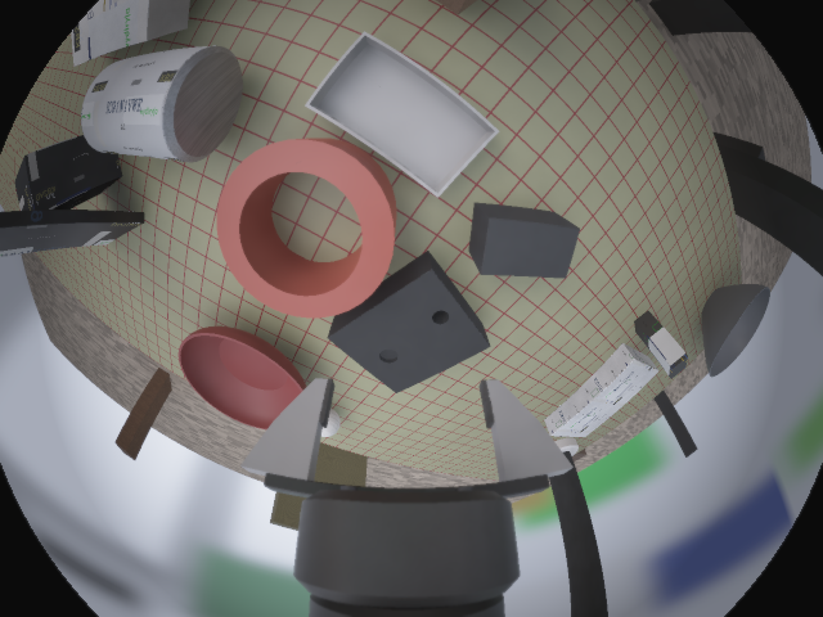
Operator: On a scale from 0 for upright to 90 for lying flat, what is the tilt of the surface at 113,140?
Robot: 53 degrees
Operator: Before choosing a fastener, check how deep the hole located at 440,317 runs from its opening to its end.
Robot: 1.3 cm
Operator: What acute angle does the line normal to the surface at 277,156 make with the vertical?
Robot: 0 degrees
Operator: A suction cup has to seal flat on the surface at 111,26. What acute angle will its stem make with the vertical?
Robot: 23 degrees
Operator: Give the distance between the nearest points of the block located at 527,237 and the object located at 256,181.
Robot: 5.3 cm
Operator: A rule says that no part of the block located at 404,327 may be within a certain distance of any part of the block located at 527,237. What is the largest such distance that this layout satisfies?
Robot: 2.4 cm
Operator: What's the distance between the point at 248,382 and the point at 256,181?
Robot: 24.7 cm
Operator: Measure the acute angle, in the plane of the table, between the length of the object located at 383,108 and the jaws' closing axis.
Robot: 38 degrees
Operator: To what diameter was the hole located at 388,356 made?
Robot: 1.6 cm
